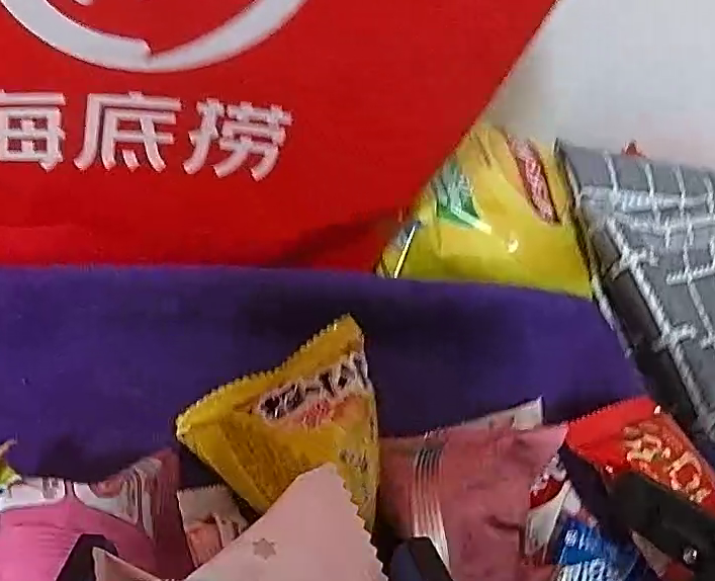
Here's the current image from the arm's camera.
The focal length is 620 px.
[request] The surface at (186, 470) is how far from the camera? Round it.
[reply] 8 inches
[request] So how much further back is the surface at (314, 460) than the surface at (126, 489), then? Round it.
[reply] 1 inch
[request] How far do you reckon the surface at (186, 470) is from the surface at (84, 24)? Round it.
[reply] 6 inches
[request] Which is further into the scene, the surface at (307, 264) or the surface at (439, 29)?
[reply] the surface at (307, 264)
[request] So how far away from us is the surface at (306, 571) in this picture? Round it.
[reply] 4 inches
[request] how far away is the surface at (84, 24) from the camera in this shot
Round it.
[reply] 5 inches
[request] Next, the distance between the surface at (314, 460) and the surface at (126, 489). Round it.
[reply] 2 inches
